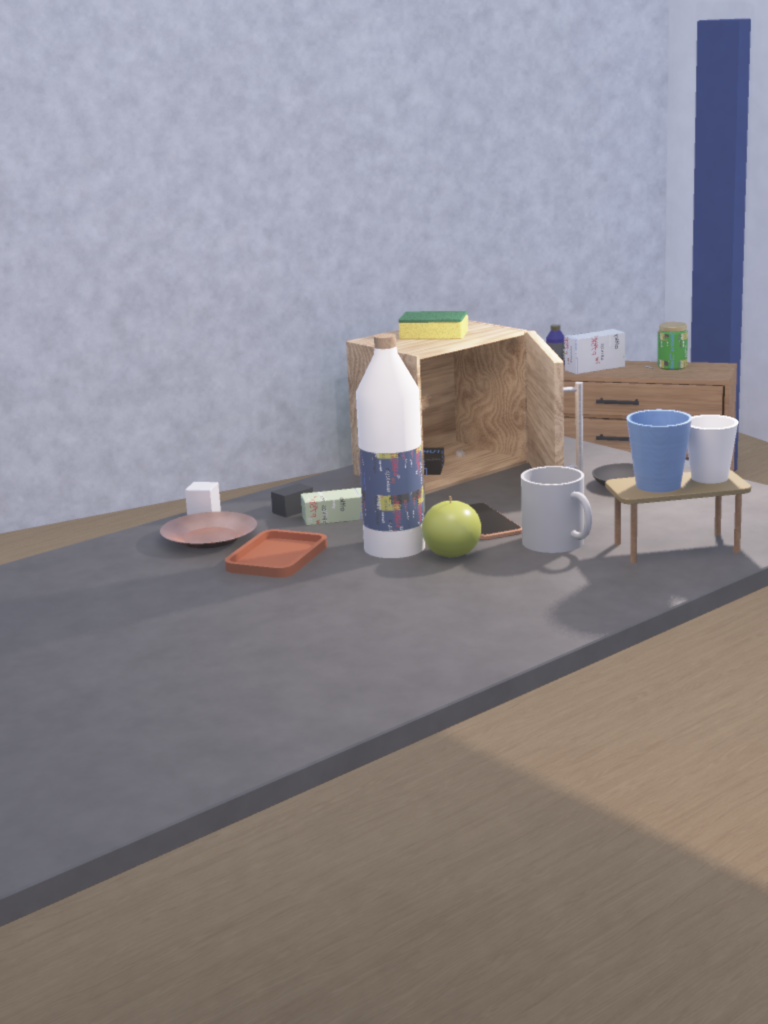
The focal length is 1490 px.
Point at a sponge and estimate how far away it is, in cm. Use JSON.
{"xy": [433, 325], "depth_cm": 241.2}
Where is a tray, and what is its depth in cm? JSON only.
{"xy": [276, 553], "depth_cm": 214.5}
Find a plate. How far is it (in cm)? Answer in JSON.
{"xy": [208, 528], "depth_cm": 226.1}
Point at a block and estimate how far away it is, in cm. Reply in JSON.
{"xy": [289, 499], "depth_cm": 230.2}
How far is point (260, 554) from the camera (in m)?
2.14
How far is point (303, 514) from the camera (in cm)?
228.9
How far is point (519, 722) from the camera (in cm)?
339.6
